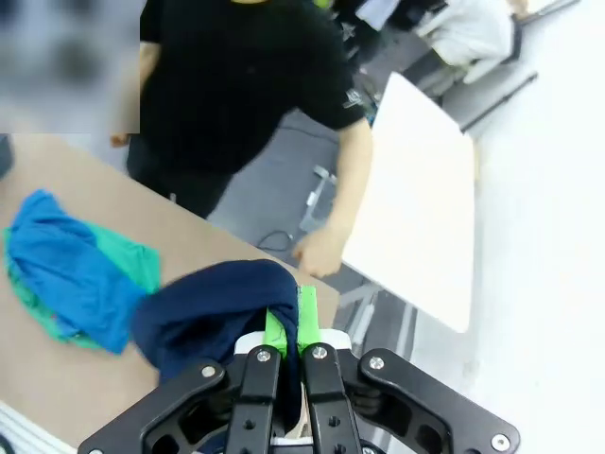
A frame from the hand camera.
straight-line distance pixel (388, 280) to pixel (573, 314) (feet)	2.9
range pixel (527, 137) to pixel (537, 174) (feet)	1.2
camera range to pixel (388, 280) (feet)	3.3
farthest of pixel (537, 174) and pixel (573, 314)	pixel (537, 174)
